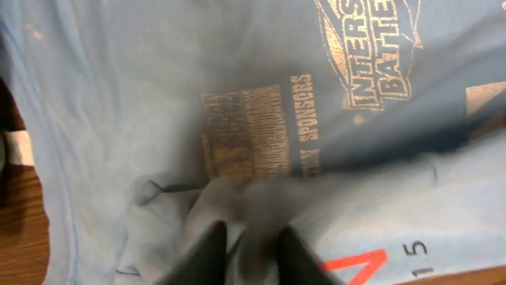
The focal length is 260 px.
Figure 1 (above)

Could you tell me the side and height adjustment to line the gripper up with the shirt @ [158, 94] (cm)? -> 6.2 centimetres to the left and 2.7 centimetres up, then it's aligned.
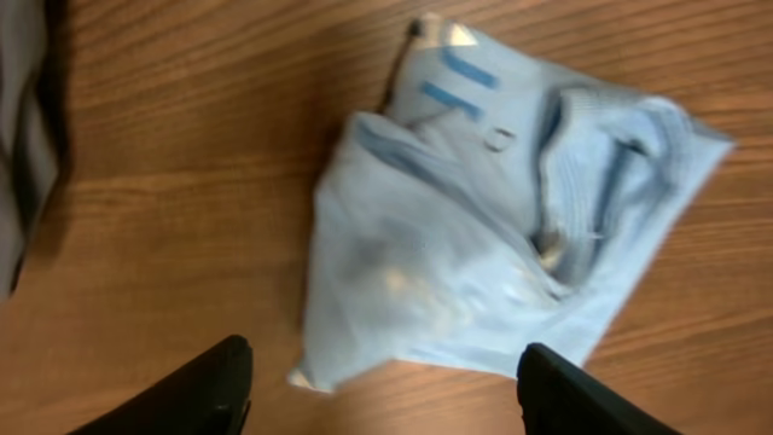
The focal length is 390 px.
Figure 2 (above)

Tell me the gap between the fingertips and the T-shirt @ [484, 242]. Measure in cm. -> Approximately 13.1 centimetres.
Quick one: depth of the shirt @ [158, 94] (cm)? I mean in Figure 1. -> Close to 16.9 centimetres.
